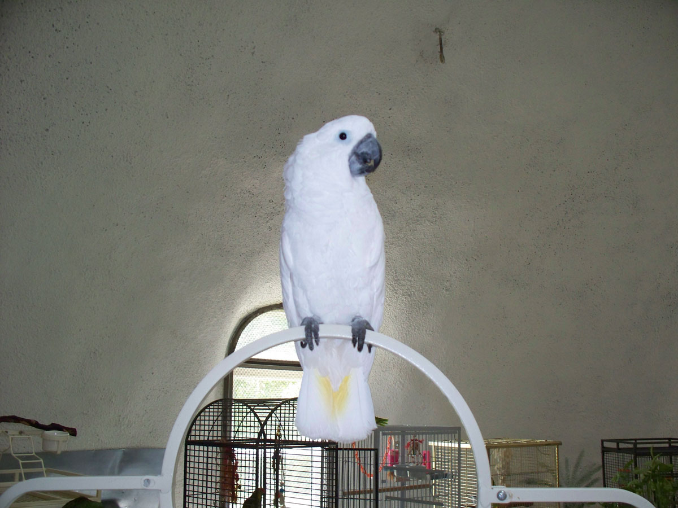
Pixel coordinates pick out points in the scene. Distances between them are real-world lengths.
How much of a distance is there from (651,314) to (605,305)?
1.32 feet

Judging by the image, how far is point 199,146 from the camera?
12.9 feet

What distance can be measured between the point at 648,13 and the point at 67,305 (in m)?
5.05

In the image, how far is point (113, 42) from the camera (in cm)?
361

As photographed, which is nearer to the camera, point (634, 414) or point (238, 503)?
point (238, 503)

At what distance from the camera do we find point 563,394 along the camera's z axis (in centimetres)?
463

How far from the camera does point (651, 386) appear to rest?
463 centimetres

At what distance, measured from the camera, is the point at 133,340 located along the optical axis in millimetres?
3871

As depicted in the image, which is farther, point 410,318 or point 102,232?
point 410,318

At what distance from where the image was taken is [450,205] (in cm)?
453

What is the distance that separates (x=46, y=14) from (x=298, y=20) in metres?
1.64

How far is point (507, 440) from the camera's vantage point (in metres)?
3.54

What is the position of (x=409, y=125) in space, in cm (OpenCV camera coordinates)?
(56, -103, 434)

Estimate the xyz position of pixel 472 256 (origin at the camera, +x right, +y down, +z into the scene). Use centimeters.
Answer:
(114, 2, 461)

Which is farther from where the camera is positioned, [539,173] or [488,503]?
[539,173]

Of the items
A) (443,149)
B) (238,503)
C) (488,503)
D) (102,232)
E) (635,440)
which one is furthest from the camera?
(443,149)

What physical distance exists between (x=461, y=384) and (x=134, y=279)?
107 inches

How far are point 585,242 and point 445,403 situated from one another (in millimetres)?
1817

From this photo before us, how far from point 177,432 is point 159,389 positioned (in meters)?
3.17

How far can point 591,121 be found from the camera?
4.49 metres

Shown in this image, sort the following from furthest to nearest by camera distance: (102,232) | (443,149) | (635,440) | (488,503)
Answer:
(443,149), (102,232), (635,440), (488,503)

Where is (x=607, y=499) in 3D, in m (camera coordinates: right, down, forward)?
(0.48, 0.44, 0.97)

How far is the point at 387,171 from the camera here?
4.38m
